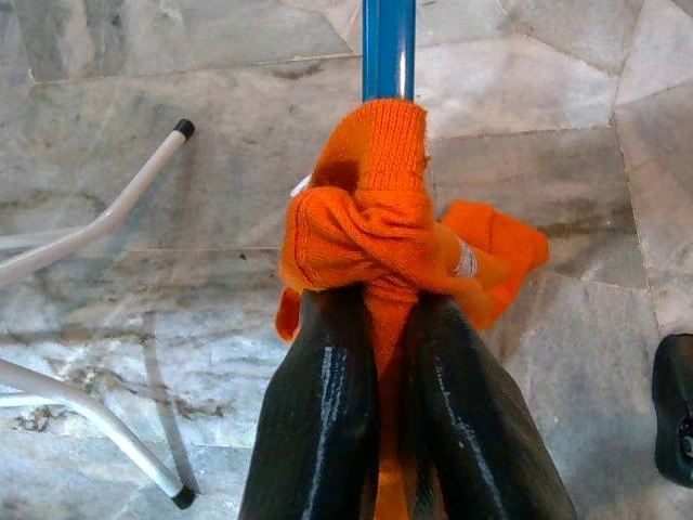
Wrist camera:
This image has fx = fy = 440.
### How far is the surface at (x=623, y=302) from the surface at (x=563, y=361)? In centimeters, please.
11.6

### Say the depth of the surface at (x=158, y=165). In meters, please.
0.665

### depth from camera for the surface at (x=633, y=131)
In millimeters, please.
622

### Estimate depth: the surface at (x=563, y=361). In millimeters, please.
600

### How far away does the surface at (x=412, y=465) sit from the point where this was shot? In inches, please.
2.7

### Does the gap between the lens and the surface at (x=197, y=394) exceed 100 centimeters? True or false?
false

